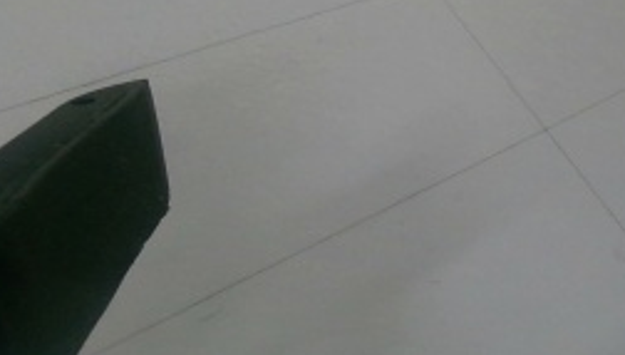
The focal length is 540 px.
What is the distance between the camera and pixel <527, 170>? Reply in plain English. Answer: The camera is separated from pixel <527, 170> by 0.205 metres.
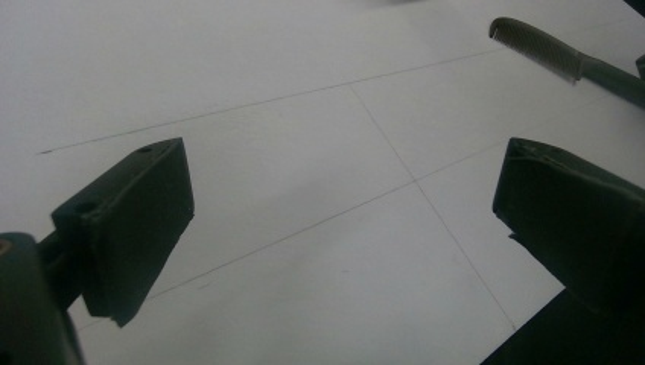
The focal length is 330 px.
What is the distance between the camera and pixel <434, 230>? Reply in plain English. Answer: The camera is separated from pixel <434, 230> by 0.212 metres.
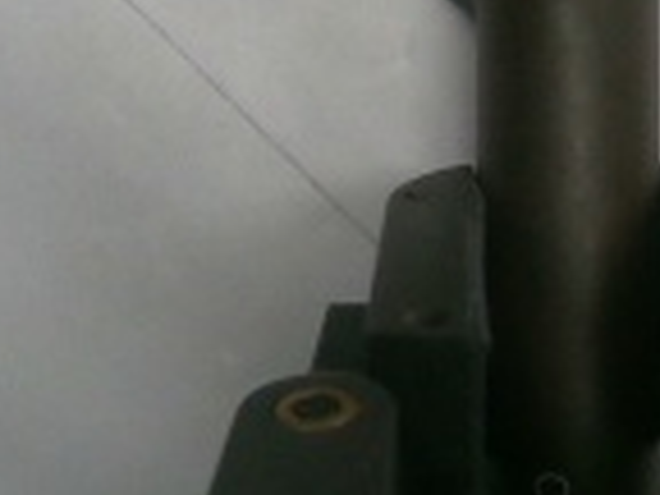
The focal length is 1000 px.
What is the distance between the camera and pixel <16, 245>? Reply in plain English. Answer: The camera is separated from pixel <16, 245> by 0.121 metres.
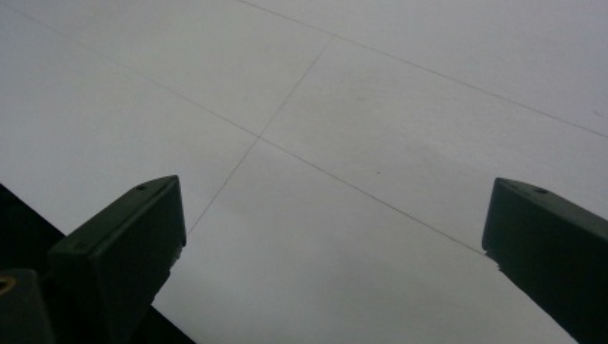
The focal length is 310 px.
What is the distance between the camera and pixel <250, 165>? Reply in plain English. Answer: The camera is separated from pixel <250, 165> by 0.187 metres.
